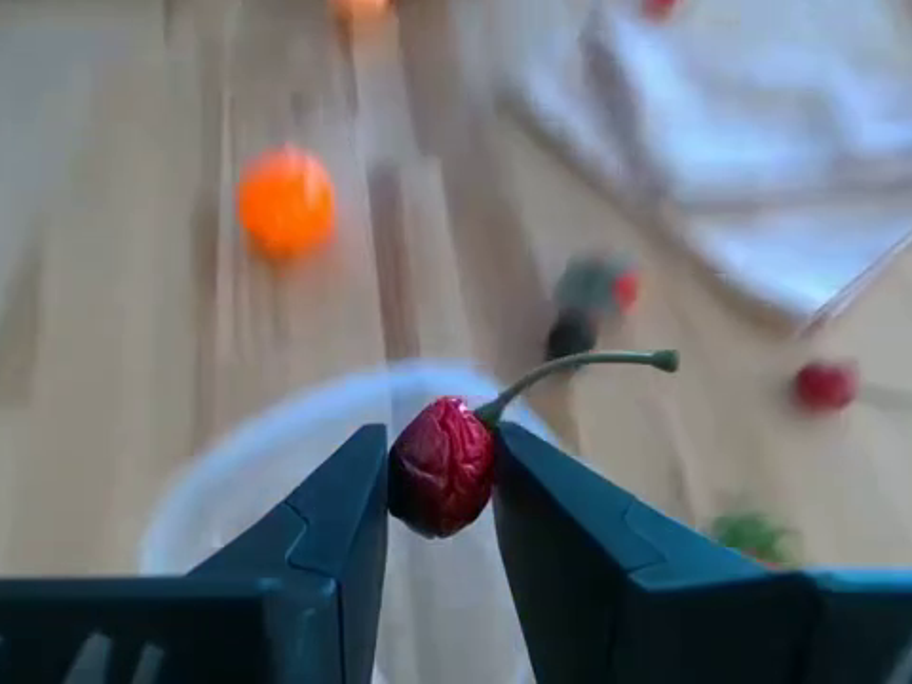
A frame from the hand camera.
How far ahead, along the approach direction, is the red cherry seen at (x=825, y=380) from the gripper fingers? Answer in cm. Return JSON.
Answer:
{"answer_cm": 16.5}
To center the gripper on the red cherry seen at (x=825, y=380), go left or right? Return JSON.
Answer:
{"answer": "right"}
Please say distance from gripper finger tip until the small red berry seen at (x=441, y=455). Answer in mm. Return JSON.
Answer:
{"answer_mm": 12}
